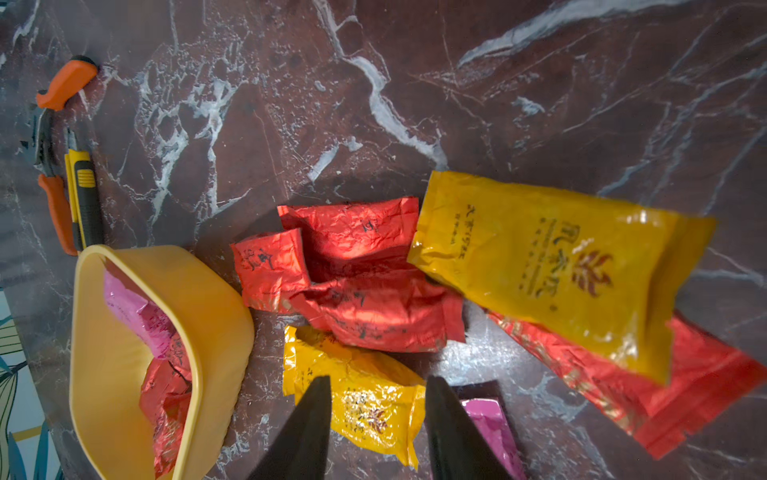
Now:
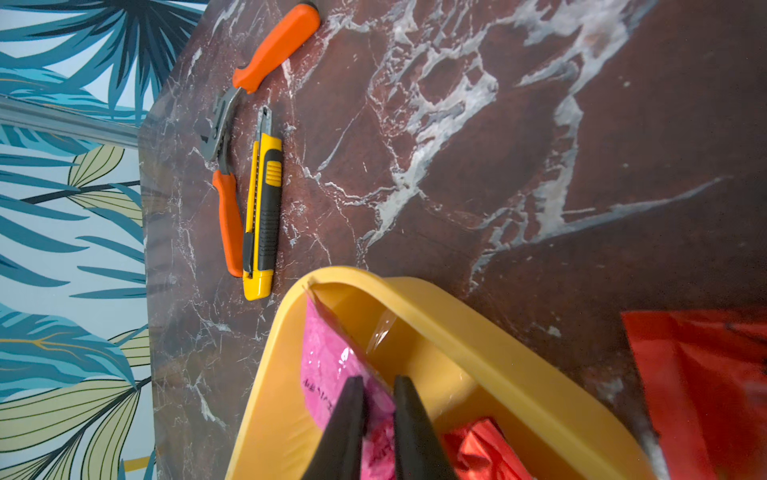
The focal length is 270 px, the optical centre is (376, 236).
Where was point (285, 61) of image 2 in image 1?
[80, 91]
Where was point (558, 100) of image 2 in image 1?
[207, 148]
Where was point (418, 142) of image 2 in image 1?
[163, 163]
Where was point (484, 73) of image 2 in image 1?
[182, 129]
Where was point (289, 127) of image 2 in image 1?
[93, 143]
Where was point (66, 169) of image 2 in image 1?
out of view
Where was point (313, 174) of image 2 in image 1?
[115, 178]
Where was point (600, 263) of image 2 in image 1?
[230, 225]
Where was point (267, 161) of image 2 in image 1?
[77, 170]
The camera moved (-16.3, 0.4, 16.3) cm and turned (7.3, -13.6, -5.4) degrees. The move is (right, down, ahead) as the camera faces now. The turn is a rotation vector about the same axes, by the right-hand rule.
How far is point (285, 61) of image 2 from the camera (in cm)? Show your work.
Match in image 1: (80, 91)
Lens distortion: small, but non-square pixels can throw off triangulation
Depth ~ 23.6 cm
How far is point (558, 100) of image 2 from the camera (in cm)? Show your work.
Match in image 1: (207, 148)
Lens distortion: small, but non-square pixels can throw off triangulation
Depth ~ 11.7 cm
